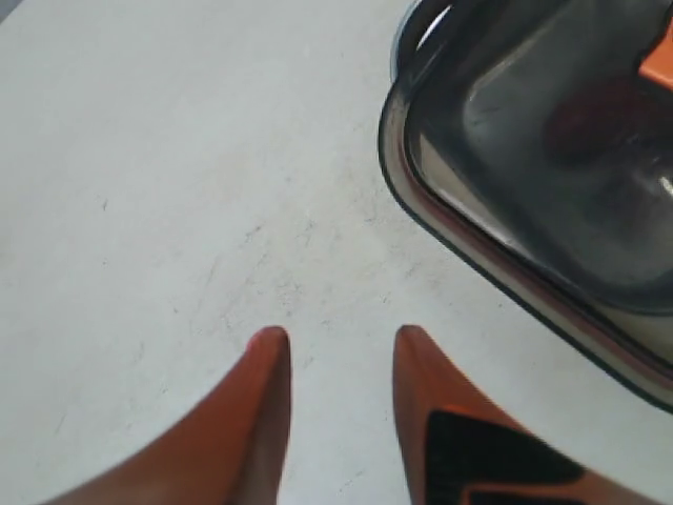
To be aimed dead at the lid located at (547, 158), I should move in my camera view up.
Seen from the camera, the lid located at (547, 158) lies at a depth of two hundred twenty-eight millimetres.
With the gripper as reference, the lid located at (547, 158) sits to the right.
